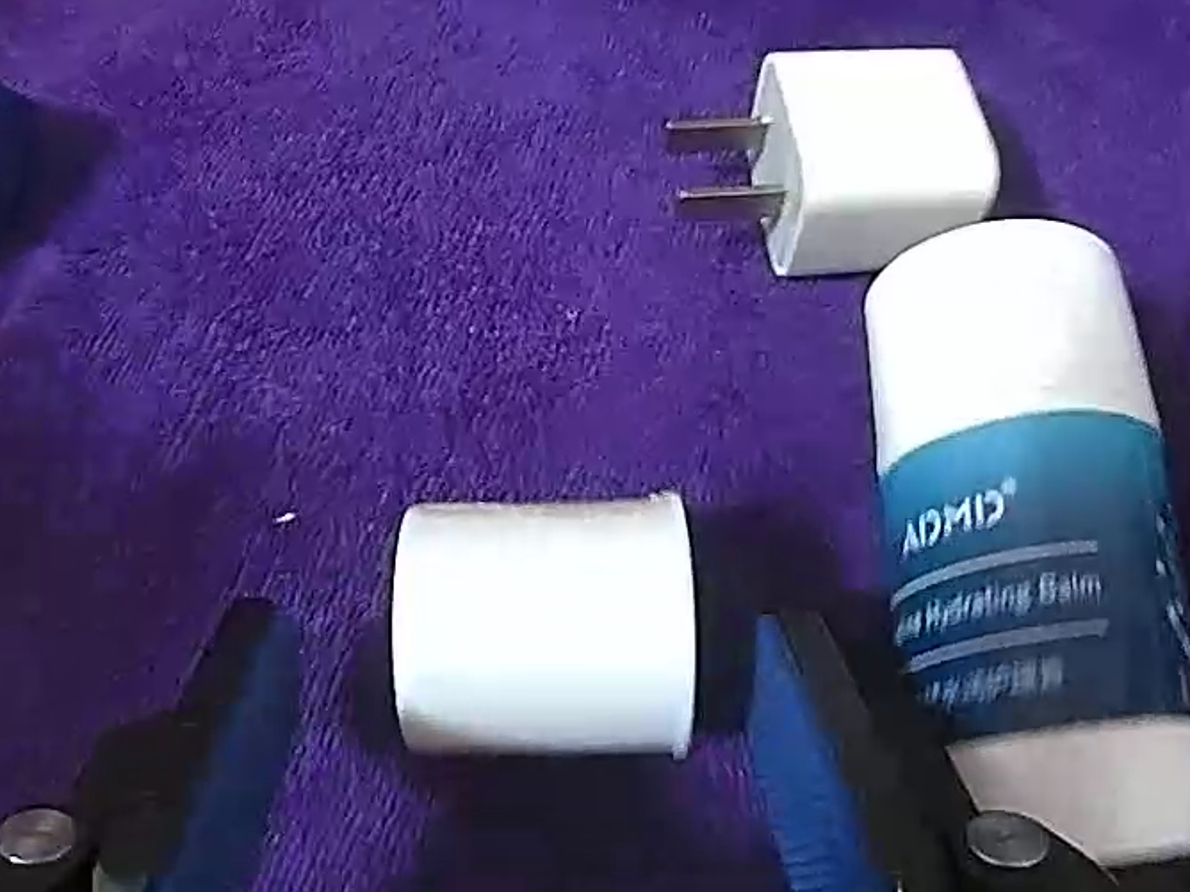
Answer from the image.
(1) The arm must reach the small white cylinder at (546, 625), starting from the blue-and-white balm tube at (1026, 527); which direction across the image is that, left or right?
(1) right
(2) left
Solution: 2
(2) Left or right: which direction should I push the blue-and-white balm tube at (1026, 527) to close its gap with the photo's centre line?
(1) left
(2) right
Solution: 1
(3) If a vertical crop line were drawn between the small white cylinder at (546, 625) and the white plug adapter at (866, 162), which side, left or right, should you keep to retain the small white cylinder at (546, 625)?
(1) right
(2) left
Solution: 2
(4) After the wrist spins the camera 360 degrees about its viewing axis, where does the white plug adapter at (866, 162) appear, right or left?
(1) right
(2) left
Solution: 1
